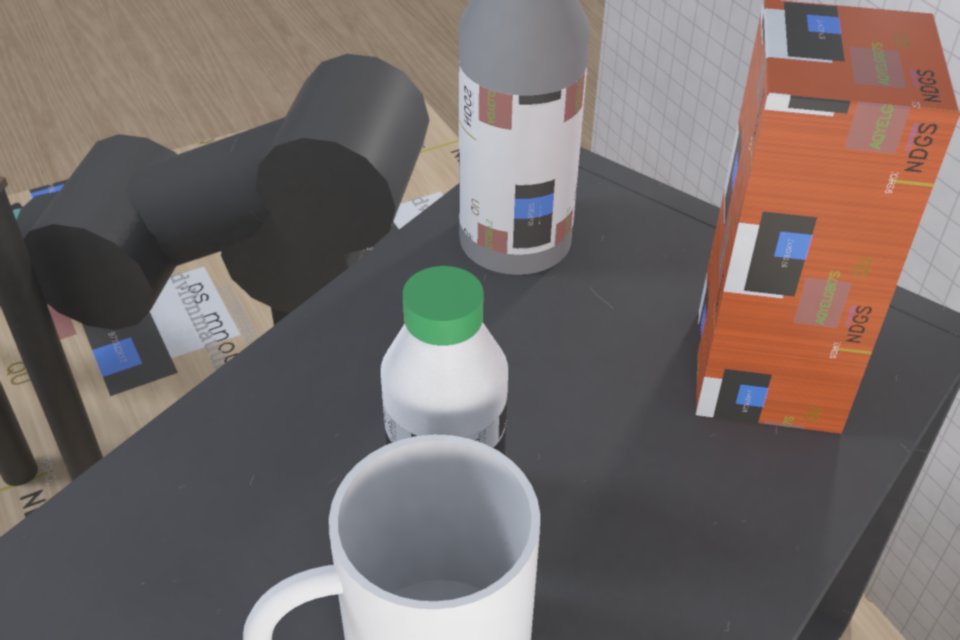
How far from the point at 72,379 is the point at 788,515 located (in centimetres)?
52.6

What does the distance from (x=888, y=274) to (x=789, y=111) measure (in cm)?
9.4

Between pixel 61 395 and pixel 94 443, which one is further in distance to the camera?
pixel 94 443

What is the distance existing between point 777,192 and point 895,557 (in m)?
0.922

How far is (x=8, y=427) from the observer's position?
0.845 metres

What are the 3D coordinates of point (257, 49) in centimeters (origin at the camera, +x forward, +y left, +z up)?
(252.5, 51.1, 62.2)

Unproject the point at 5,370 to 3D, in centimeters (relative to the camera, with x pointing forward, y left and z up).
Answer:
(97.7, 42.2, -4.5)

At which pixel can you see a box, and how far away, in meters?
(819,208), 0.448 meters

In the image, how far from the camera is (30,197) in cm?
115.3

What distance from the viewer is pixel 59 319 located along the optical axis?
1024mm

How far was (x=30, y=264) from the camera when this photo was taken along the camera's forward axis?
2.356 feet

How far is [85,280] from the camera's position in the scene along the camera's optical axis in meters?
0.756

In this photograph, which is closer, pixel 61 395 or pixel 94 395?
pixel 61 395

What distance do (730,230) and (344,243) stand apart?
0.338m

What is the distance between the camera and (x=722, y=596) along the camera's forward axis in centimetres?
47.3

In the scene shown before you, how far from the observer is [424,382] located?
41.6 centimetres

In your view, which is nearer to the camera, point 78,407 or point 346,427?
point 346,427

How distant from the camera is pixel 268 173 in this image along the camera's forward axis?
0.727 metres
